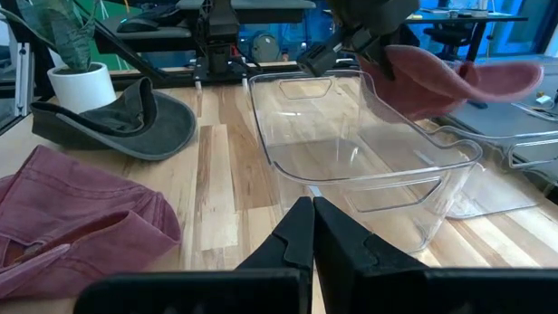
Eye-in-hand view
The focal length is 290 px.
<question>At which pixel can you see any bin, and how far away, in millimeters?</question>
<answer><364, 149>, 438 mm</answer>
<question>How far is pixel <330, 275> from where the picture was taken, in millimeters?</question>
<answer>Approximately 79 mm</answer>
